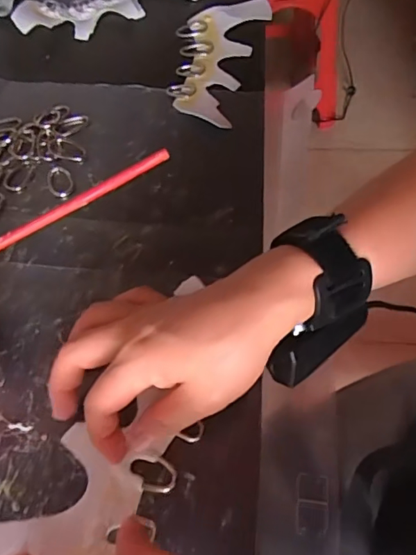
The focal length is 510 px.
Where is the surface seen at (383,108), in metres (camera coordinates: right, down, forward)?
(0.547, -0.527, 1.542)

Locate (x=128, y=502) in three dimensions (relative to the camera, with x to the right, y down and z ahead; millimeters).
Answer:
(-43, 121, 283)

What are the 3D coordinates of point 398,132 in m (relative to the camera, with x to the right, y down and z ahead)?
(0.579, -0.440, 1.504)

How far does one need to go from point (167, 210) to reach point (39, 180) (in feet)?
0.378

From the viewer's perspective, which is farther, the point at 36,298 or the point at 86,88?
the point at 86,88

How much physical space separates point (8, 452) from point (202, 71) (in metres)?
0.369

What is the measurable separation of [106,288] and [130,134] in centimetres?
15.5

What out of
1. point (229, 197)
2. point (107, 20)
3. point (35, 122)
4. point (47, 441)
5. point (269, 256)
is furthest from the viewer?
point (107, 20)

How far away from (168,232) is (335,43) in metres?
1.289

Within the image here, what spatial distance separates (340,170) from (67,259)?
47.59 inches

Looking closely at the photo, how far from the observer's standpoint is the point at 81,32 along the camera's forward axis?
529 millimetres

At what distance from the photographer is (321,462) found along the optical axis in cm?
42.6

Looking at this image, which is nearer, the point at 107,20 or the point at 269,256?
the point at 269,256

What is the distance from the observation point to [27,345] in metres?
0.341

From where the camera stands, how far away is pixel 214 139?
1.414 feet

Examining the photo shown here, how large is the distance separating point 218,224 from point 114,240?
0.079 meters

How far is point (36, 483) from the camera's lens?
0.964 ft

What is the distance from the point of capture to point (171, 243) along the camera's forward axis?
37.6cm

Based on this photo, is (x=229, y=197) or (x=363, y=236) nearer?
(x=363, y=236)

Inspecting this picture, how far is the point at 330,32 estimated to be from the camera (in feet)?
4.501

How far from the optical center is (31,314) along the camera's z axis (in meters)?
0.354

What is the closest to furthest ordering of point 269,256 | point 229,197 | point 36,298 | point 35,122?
1. point 269,256
2. point 36,298
3. point 229,197
4. point 35,122

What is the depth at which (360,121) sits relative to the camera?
149.4 centimetres
